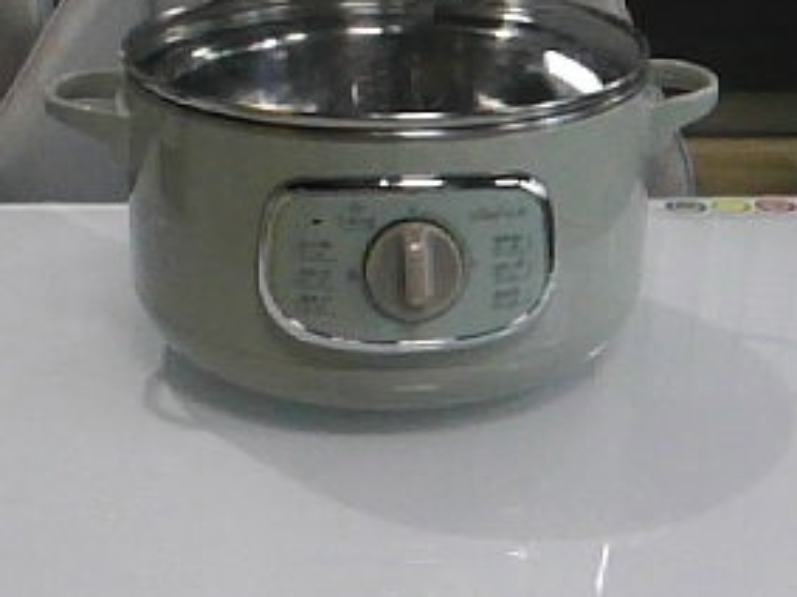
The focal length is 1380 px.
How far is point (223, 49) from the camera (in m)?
0.633
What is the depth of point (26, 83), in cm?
92.4
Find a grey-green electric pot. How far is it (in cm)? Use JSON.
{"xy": [387, 159], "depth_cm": 53.8}
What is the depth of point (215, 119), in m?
0.550
